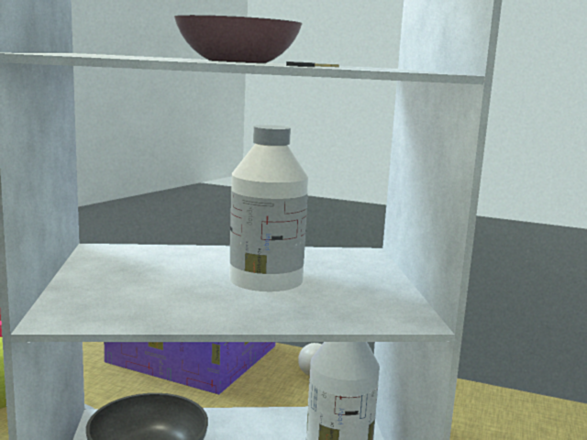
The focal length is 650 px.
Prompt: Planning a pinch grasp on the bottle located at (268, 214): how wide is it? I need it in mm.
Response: roughly 61 millimeters

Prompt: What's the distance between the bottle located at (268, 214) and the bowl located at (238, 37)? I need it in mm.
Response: roughly 136 millimeters

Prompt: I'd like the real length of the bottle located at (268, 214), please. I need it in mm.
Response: roughly 132 millimeters

